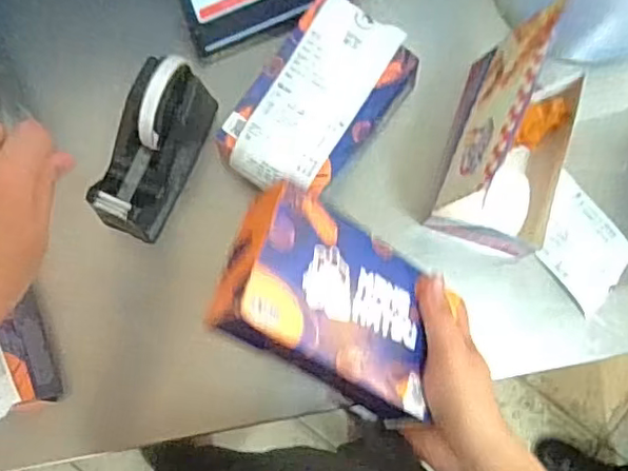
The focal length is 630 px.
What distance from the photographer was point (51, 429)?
1029 millimetres

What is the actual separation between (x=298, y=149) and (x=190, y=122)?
0.349 ft

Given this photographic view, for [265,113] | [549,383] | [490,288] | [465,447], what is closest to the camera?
[465,447]

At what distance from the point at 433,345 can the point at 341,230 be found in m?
0.109

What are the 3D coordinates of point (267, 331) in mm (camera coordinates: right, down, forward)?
(-30, 63, 397)

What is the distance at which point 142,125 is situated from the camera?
565 mm

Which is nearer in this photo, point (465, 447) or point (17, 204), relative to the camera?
point (17, 204)

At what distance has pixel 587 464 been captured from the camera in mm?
1447

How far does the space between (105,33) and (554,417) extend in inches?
52.05

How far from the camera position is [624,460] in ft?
4.700

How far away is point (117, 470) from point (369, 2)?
1.184 metres

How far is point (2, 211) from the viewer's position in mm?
359

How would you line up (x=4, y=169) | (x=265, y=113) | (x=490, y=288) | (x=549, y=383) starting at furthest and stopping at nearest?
(x=549, y=383)
(x=490, y=288)
(x=265, y=113)
(x=4, y=169)

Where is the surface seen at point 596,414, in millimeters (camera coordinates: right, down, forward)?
(690, 441, 1483)

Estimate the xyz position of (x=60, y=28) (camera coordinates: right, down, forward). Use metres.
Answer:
(-0.271, -0.213, 0.713)

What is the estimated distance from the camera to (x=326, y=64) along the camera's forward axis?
2.023ft

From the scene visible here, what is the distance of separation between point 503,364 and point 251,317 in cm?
38.8

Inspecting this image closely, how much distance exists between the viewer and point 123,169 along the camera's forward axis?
0.592 meters

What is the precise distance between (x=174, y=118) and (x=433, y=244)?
298mm

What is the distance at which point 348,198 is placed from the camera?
693 mm

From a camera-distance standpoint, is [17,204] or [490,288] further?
[490,288]

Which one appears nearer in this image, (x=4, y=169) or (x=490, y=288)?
(x=4, y=169)

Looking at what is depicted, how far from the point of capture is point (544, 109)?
2.084 ft
